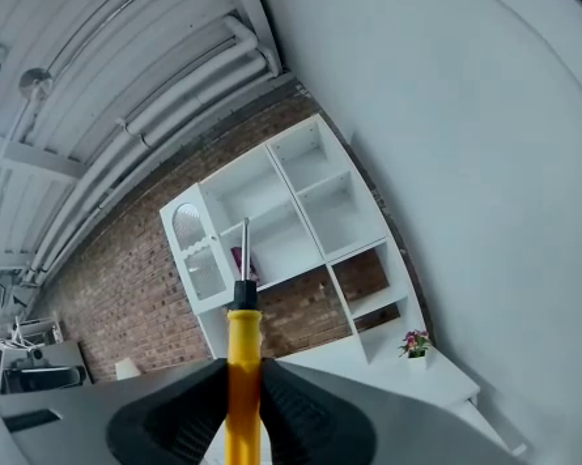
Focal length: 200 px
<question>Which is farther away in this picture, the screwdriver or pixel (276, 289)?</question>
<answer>Pixel (276, 289).</answer>
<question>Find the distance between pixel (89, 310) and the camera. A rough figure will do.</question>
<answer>1.4 meters.</answer>
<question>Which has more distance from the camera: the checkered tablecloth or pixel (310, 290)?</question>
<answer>Not found.</answer>
